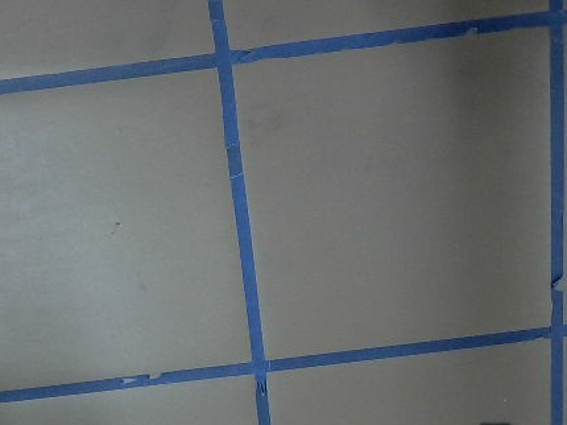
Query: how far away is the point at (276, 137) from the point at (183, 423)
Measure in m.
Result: 0.243 metres
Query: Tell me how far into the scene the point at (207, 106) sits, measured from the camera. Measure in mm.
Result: 437 millimetres
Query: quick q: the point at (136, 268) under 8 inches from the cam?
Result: no
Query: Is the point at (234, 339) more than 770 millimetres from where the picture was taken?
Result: no
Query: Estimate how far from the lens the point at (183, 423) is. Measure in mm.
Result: 492 millimetres
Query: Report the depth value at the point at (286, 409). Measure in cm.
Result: 49.6 centimetres
